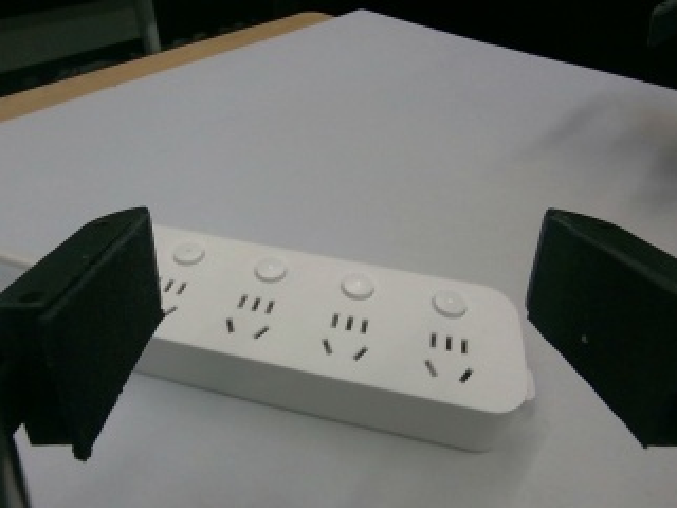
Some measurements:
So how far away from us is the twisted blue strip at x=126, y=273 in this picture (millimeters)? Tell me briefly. I can't tell, because I don't see any twisted blue strip.
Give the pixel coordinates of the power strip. x=328, y=335
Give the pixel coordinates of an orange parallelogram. I don't see an orange parallelogram.
